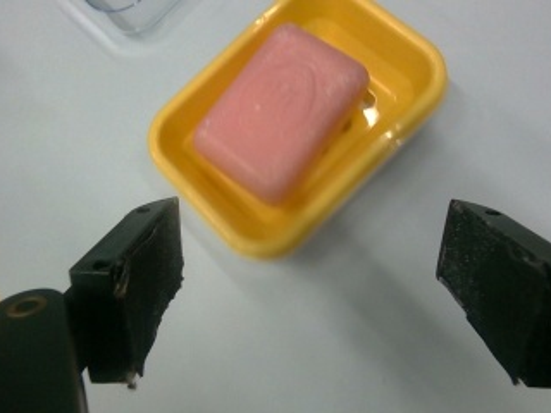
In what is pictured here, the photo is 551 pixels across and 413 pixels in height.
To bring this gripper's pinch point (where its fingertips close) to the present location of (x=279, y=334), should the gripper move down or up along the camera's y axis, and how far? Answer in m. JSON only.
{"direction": "down", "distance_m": 0.059}

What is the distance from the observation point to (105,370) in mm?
71

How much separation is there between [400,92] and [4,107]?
0.815ft

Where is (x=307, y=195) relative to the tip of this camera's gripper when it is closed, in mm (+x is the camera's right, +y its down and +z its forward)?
(7, -12, 69)

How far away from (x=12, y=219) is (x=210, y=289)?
13.4cm

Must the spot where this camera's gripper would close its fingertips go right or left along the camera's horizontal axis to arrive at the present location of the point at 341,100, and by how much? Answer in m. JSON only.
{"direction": "right", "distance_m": 0.022}

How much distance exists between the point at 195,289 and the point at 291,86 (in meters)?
0.116

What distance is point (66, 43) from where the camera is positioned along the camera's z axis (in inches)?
9.74

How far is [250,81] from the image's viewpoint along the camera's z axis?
0.575ft

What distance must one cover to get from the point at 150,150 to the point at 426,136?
5.62 inches

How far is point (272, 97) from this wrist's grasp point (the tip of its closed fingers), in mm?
82

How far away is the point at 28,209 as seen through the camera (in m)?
0.226

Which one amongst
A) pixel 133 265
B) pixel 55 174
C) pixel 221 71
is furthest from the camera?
pixel 55 174

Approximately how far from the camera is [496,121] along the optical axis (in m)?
0.196

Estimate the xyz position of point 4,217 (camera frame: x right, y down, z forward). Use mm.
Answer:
(-166, 7, 227)

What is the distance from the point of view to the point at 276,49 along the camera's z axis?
178mm

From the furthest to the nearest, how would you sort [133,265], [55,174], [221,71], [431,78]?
[55,174], [221,71], [431,78], [133,265]

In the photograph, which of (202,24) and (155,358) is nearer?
(155,358)

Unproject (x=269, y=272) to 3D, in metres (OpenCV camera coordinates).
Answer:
(-0.003, 0.035, 0.197)

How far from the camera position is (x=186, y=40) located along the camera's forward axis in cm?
23.4

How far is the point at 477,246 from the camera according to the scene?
0.283 feet

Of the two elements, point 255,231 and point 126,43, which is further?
point 126,43

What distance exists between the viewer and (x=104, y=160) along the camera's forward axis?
0.225 metres

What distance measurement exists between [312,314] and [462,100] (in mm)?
139

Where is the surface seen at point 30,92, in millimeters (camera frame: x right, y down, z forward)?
(-161, -75, 243)

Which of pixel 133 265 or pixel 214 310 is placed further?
pixel 214 310

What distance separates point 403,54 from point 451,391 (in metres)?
0.161
